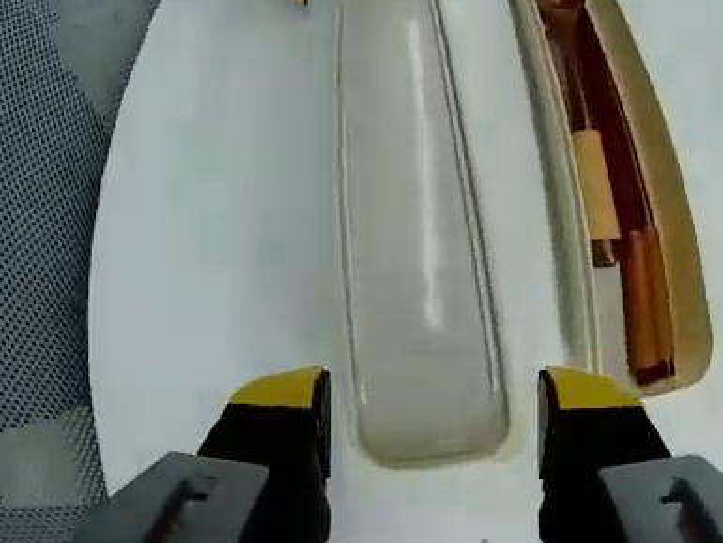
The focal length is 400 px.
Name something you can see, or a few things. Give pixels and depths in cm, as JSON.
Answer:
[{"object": "wooden cutlery case", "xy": [673, 248], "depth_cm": 11.8}]

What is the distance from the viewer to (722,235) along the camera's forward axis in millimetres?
127

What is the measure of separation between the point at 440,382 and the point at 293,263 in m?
0.070

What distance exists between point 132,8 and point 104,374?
0.233 m

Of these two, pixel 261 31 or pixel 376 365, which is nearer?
pixel 376 365

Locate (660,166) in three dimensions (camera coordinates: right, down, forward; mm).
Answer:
(120, -38, 123)

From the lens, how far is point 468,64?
6.31 inches

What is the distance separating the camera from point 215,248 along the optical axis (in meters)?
0.159

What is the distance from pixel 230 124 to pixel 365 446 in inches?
5.83

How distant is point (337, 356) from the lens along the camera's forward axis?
0.144m

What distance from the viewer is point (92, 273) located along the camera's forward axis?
166 mm

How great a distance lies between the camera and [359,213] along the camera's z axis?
153 millimetres

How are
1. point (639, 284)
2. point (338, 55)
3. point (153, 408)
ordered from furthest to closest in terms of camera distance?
point (338, 55) > point (153, 408) > point (639, 284)

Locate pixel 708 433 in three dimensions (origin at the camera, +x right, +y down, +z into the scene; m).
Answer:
(0.142, 0.081, 0.113)

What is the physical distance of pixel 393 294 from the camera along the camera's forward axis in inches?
5.72

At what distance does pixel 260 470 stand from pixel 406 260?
95mm

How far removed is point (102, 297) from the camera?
6.40 inches

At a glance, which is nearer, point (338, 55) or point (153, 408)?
point (153, 408)
